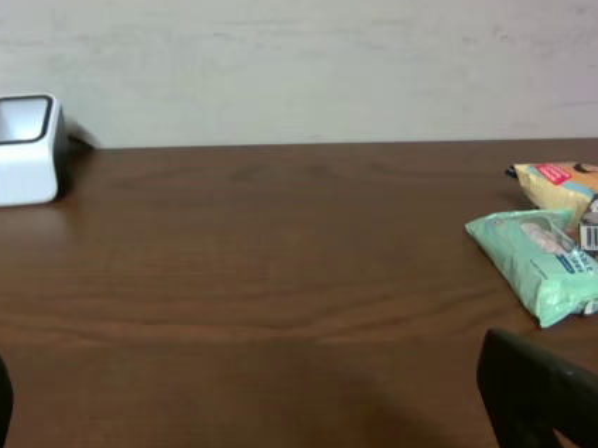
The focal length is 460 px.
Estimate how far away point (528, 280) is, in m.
0.34
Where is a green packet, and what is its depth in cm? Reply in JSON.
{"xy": [564, 286], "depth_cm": 31.9}
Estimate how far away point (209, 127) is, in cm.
60.1
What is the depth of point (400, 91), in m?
0.57
